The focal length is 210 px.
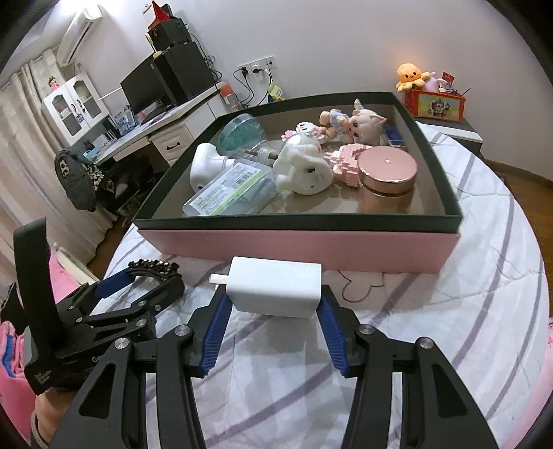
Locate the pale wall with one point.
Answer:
[346,45]

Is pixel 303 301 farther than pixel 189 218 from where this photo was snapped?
No

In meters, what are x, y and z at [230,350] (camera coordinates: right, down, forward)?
(-0.031, 0.084, 0.139)

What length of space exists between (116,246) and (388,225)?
2213mm

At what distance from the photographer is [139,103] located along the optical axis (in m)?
1.20

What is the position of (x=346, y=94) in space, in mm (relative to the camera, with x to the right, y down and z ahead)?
(102, -196, 233)

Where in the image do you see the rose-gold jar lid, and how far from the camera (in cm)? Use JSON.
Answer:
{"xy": [387, 164], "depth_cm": 12.5}

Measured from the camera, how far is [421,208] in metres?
0.15

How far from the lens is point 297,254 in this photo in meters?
0.15

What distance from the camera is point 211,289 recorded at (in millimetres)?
178

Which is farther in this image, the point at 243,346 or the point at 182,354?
the point at 243,346

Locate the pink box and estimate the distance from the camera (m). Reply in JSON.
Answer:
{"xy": [310, 246], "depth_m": 0.135}

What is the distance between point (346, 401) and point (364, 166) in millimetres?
152

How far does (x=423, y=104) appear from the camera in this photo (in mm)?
710

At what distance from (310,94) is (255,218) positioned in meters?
1.31

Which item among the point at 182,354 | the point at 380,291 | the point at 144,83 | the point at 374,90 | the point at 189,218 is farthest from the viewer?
the point at 144,83

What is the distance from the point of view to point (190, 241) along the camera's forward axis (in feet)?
0.58

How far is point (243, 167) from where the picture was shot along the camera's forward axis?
215 mm

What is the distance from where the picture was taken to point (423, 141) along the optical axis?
0.13 metres

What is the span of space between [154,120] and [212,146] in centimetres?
121.4
